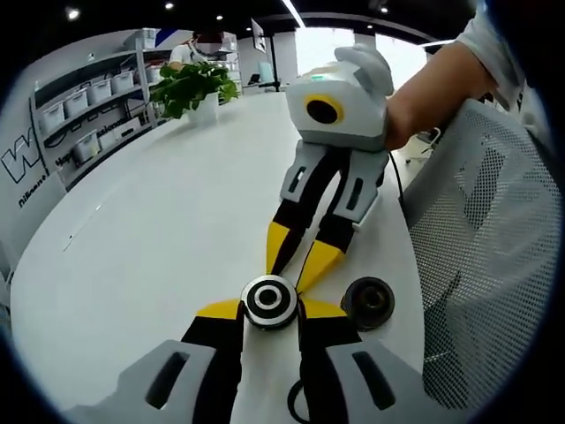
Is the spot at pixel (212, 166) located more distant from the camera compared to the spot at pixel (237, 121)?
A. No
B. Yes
A. No
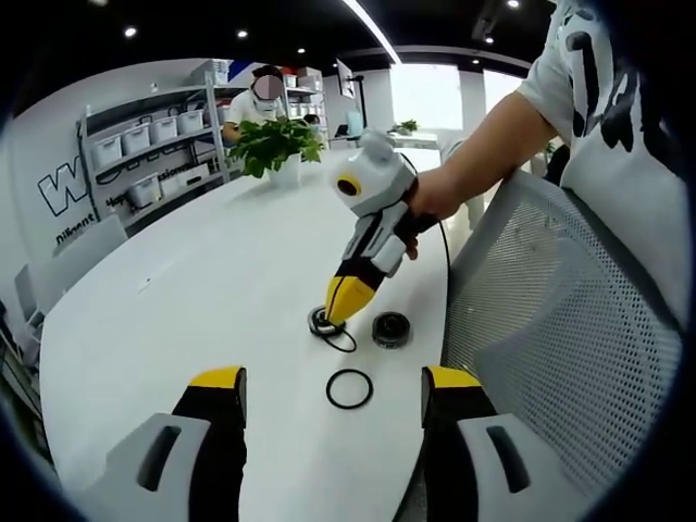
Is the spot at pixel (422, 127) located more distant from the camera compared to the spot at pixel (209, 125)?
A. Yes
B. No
A. Yes
